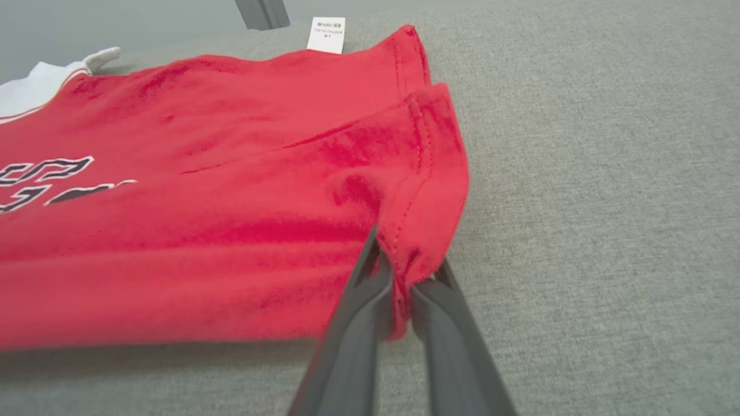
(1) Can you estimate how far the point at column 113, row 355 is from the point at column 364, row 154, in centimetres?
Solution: 14.2
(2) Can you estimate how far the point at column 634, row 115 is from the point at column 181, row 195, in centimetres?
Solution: 24.7
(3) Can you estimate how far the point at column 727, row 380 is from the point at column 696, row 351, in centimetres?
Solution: 1.3
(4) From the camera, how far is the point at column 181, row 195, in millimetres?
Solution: 179
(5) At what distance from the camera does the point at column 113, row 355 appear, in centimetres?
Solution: 16.3
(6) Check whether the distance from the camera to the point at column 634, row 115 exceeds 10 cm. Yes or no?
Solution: Yes
